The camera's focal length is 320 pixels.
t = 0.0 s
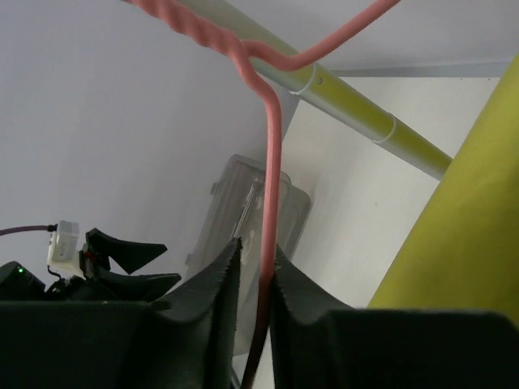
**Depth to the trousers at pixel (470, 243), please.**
Seen from the camera, the trousers at pixel (470, 243) lies at a depth of 0.132m.

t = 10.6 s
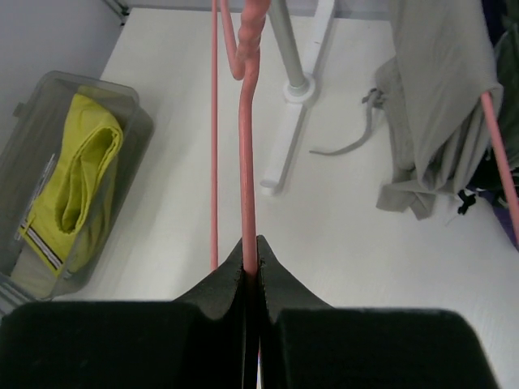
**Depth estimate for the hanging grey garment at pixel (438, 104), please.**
Looking through the camera, the hanging grey garment at pixel (438, 104) is about 0.238m away.

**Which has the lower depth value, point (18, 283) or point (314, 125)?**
Of point (18, 283) and point (314, 125), the shallower in depth is point (314, 125).

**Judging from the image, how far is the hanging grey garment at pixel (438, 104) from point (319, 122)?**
Between the hanging grey garment at pixel (438, 104) and point (319, 122), the distance is 0.293m.

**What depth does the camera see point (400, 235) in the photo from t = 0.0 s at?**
Point (400, 235) in the photo from t = 0.0 s lies at roughly 0.473m from the camera.

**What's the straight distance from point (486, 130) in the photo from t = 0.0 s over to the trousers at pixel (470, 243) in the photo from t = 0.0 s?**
Measured point to point, point (486, 130) in the photo from t = 0.0 s and the trousers at pixel (470, 243) in the photo from t = 0.0 s are 0.051m apart.

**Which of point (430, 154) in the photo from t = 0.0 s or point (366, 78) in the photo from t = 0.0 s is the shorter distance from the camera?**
Between point (430, 154) in the photo from t = 0.0 s and point (366, 78) in the photo from t = 0.0 s, the one that comes first in depth is point (430, 154) in the photo from t = 0.0 s.

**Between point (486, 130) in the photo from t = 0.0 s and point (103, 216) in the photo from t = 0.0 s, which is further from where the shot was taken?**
Given point (103, 216) in the photo from t = 0.0 s and point (486, 130) in the photo from t = 0.0 s, the farther one from the lens is point (103, 216) in the photo from t = 0.0 s.

